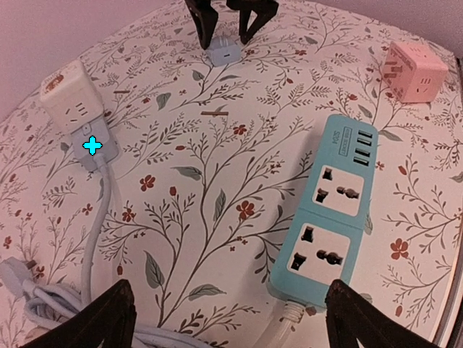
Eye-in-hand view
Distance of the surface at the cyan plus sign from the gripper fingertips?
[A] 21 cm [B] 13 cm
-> [A] 21 cm
